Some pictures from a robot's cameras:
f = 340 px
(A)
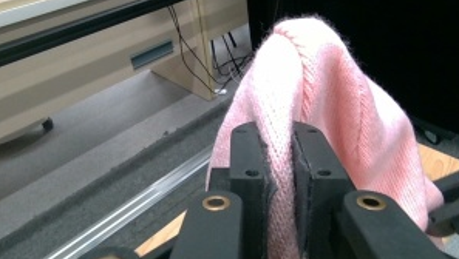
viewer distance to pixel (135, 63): 5 feet
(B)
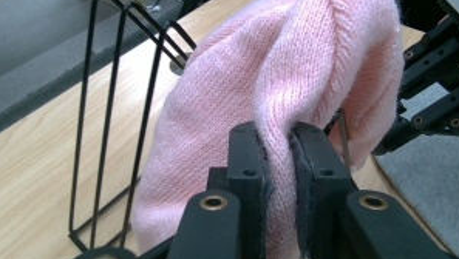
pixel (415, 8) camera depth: 4 feet
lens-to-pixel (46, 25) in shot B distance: 5 feet
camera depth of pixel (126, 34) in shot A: 4 feet
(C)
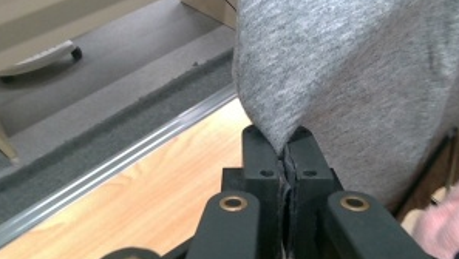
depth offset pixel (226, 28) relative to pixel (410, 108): 5 feet
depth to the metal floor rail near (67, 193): 4 feet
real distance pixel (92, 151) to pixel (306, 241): 4 feet
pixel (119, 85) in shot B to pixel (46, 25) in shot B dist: 5 feet
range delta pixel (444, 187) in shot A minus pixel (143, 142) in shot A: -4 feet
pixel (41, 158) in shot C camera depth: 4 feet
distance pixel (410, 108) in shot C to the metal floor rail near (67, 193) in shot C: 4 feet
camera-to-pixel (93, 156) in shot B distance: 1 foot
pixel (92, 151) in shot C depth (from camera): 4 feet
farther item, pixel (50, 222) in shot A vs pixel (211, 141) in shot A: pixel (211, 141) in shot A
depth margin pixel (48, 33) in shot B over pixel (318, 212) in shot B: 5 feet
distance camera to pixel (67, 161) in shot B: 1 foot
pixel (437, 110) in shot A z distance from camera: 4 feet
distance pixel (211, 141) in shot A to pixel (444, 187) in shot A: 4 feet
